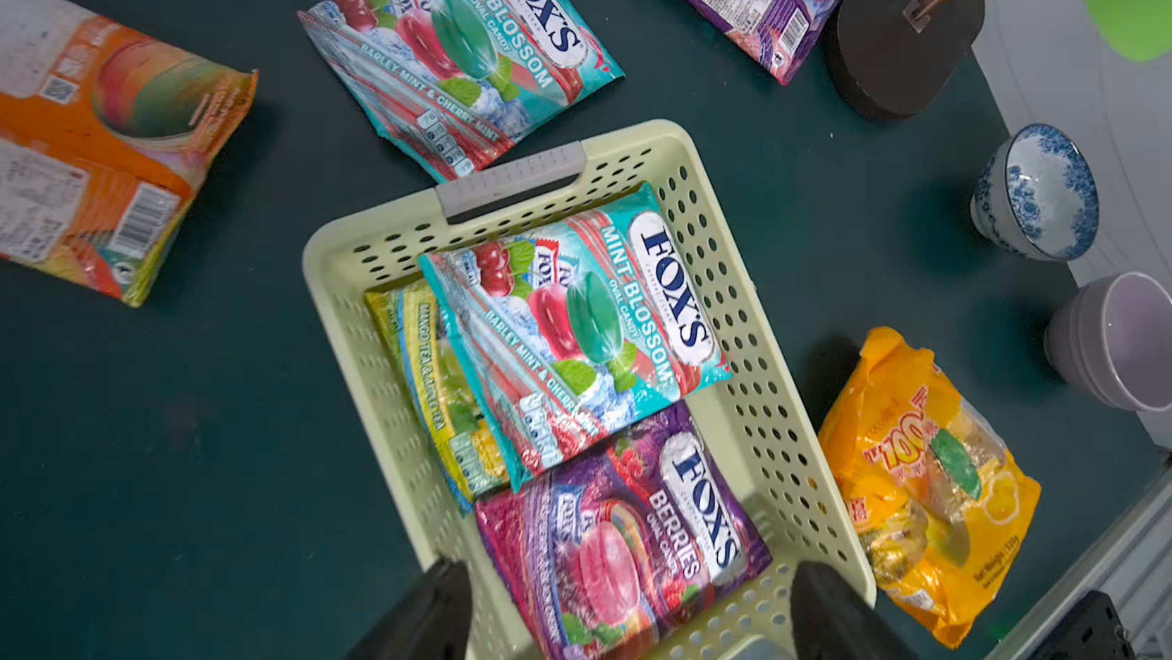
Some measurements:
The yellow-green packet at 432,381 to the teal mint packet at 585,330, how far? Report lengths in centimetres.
9.0
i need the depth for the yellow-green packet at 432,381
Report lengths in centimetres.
26.7
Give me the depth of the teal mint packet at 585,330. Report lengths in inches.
10.8
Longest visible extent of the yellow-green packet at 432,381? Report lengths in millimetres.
120
